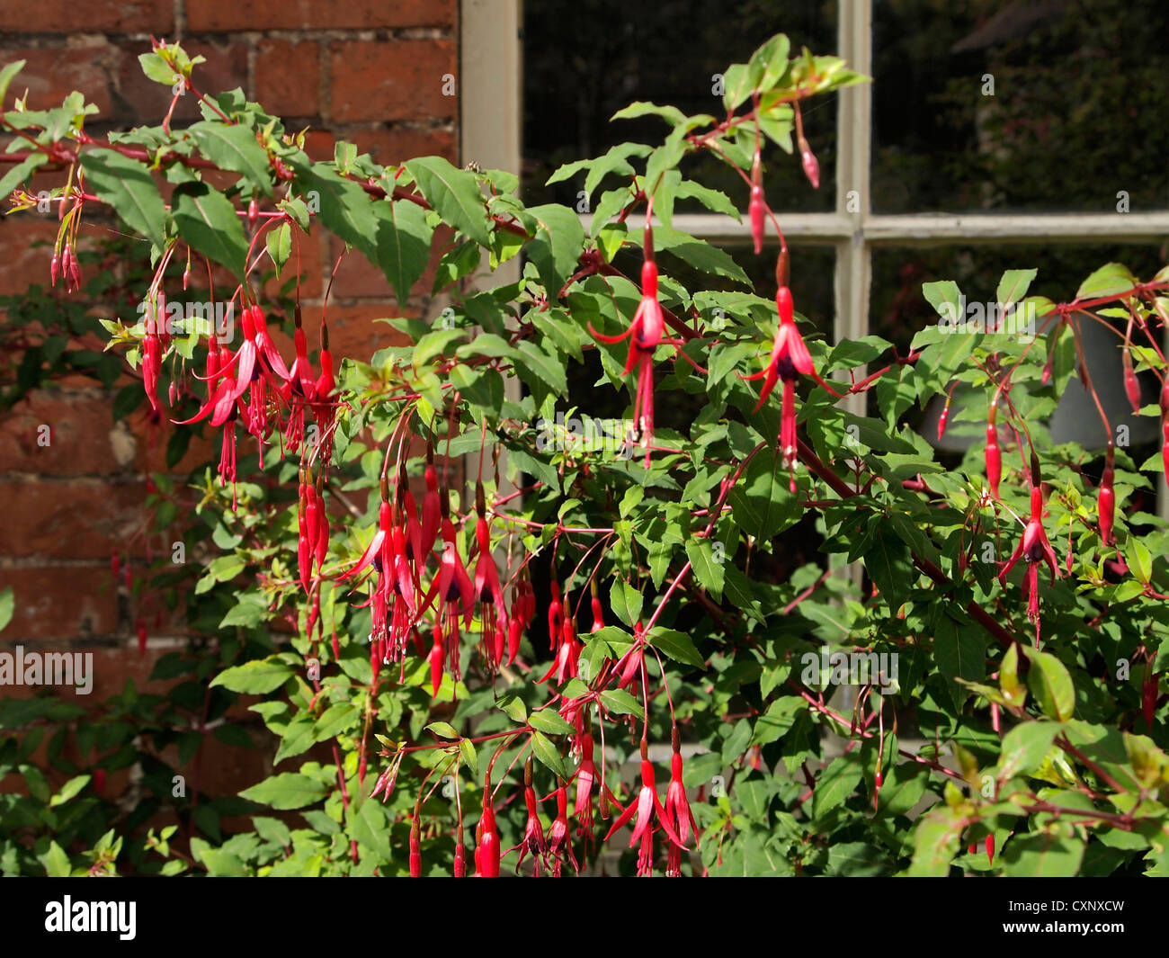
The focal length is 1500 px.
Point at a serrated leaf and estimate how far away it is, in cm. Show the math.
Location: (402, 245)
Opposite edges: (401, 201), (405, 303)
Apparent span = √((405 − 401)² + (303 − 201)²) = 102 px
Real span ≈ 3.2 cm
Distance = focal length × real span / apparent span = 1500 × 3.2 / 102 = 47.1 cm
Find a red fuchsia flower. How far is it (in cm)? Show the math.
Location: (643, 344)
Opposite edges: (646, 466), (647, 220)
Apparent span = √((647 − 646)² + (466 − 220)²) = 246 px
Real span ≈ 7.1 cm
Distance = focal length × real span / apparent span = 1500 × 7.1 / 246 = 43.3 cm
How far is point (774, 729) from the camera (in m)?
0.626
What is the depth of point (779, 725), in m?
0.628
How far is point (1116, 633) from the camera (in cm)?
61.7
